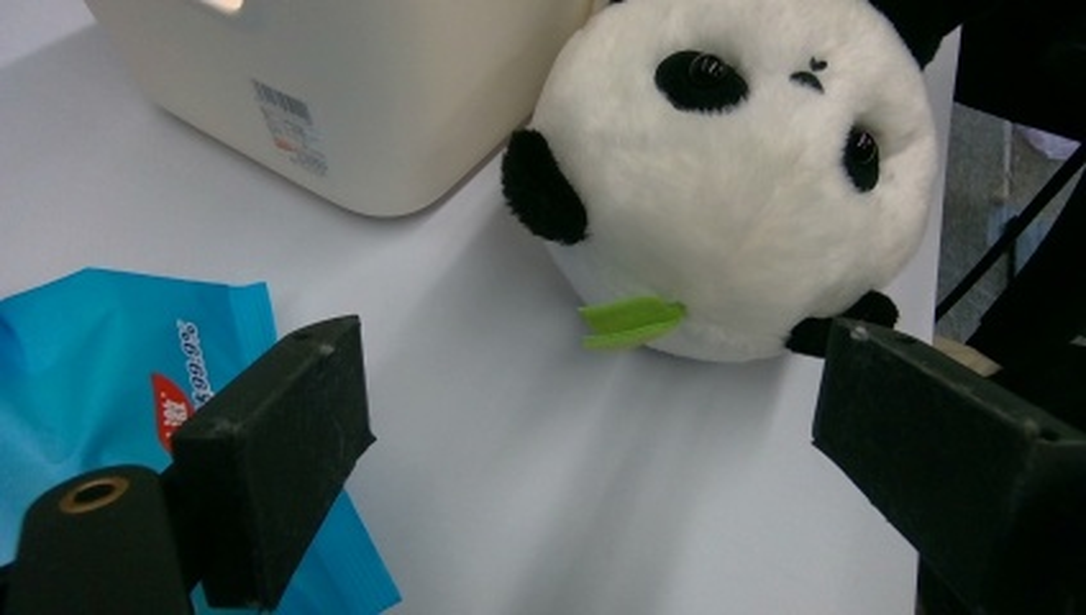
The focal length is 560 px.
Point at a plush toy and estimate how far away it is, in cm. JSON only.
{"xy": [718, 165], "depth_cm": 14.8}
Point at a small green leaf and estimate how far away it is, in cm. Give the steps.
Position in the image: (628, 324)
Opposite edges: (630, 298), (637, 344)
Size in pixels = sqrt((637 - 630)**2 + (344 - 298)**2) = 47 px
Physical size ~ 1.4 cm
Depth = focal length * physical size / size in pixels = 560 * 1.4 / 47 = 16.7 cm
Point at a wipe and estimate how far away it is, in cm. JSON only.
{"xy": [121, 342], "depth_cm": 13.4}
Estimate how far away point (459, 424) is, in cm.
19.7
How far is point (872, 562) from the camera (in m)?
0.184
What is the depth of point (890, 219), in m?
0.166
